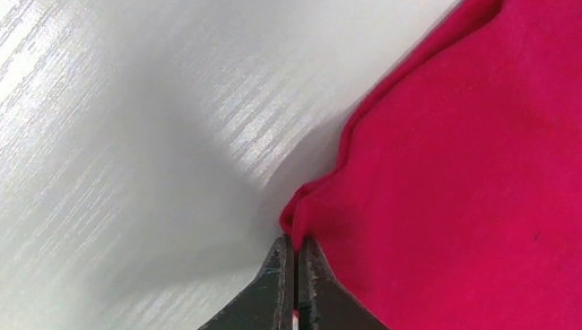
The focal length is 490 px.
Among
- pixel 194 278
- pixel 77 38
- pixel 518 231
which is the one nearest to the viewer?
pixel 77 38

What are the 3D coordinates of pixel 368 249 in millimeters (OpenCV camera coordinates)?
(25, 28, 158)

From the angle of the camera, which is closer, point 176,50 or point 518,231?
point 176,50

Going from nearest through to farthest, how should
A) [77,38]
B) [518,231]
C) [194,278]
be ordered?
[77,38] < [194,278] < [518,231]

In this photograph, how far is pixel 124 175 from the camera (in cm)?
12.8

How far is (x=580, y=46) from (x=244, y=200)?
0.125 metres

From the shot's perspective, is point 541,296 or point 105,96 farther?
point 541,296

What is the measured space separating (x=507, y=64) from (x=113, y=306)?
0.141 meters

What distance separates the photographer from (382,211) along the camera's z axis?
0.512 feet

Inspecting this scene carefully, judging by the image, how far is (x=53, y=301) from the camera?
13.2cm

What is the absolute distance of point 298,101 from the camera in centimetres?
13.9

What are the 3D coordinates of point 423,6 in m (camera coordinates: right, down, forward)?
(0.038, -0.046, 0.143)

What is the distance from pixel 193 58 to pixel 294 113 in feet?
0.103

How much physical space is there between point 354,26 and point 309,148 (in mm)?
36

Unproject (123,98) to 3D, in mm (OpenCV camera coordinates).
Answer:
(-41, -16, 123)

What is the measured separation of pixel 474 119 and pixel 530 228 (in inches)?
2.18

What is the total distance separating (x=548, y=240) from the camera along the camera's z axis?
0.612 feet

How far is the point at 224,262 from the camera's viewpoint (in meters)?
0.146

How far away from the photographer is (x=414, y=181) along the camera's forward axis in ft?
0.518

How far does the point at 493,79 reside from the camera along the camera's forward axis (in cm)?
15.6

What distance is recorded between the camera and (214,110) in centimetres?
13.1

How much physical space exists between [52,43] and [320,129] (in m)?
0.072

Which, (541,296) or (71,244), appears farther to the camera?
(541,296)
